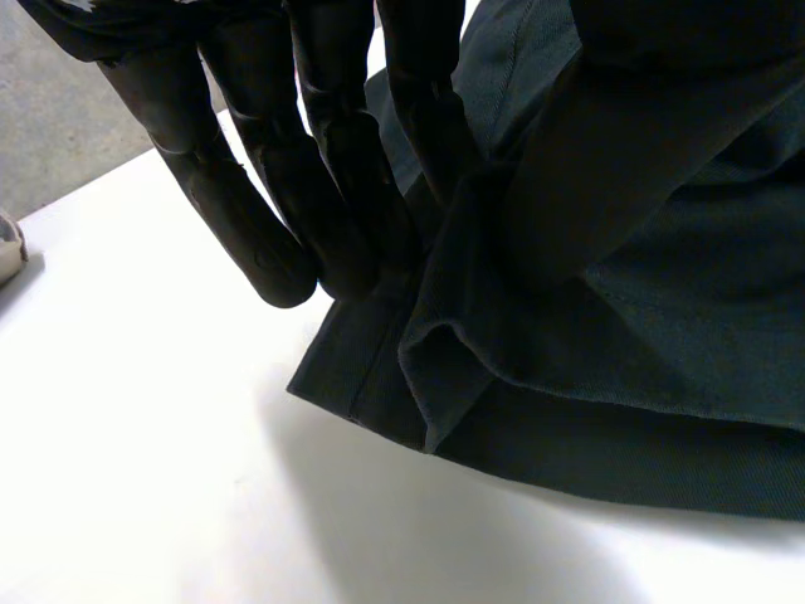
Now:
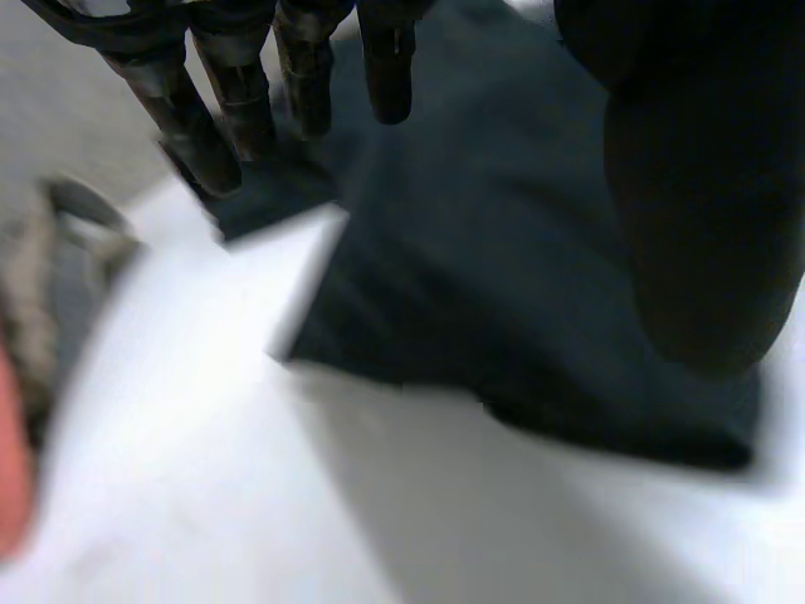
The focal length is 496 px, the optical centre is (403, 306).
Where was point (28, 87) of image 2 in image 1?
out of view
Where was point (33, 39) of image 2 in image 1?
out of view
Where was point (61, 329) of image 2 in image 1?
out of view
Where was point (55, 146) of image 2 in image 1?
out of view
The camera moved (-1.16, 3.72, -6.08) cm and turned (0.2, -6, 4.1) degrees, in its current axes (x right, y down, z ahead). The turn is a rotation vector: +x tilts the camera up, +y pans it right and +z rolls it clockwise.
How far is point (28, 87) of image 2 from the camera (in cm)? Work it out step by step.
In image 1: out of view, so can't triangulate
Estimated depth ~ 55.2 cm
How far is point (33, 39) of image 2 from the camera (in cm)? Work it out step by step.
In image 1: out of view, so can't triangulate
Estimated depth ~ 53.7 cm
